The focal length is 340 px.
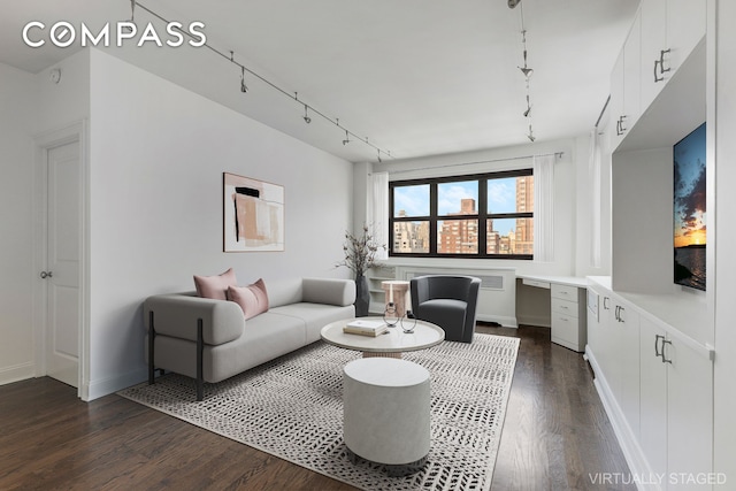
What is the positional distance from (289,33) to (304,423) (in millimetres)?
2663

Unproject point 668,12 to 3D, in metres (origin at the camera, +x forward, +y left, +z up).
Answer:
(1.53, -1.34, 1.04)

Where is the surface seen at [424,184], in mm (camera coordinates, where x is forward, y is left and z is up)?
(6027, -999, 1070)

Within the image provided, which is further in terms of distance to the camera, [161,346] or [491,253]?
[491,253]

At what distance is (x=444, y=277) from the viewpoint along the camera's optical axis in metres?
4.56

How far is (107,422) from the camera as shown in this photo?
7.43 feet

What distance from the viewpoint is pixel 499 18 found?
2.24 meters

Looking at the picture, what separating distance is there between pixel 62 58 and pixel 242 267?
7.66 feet

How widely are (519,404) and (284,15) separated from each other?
315cm

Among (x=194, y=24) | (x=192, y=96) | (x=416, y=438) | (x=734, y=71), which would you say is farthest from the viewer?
(x=192, y=96)

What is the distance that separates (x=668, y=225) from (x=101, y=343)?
4.24 meters

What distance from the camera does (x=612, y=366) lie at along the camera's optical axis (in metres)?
2.41

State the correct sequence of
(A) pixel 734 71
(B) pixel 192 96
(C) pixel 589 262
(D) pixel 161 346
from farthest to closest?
(C) pixel 589 262, (B) pixel 192 96, (D) pixel 161 346, (A) pixel 734 71

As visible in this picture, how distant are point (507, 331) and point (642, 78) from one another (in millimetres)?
3507

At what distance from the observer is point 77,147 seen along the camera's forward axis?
279 cm

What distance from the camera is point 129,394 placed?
8.78 ft

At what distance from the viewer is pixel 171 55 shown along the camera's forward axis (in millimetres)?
2707

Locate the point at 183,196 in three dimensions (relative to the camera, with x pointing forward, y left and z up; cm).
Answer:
(328, 176, 47)

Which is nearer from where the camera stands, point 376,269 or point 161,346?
point 161,346

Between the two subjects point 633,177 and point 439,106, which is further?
point 439,106

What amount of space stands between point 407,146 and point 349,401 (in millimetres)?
4110

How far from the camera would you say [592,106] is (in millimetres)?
3625

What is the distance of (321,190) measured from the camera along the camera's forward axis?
17.4ft
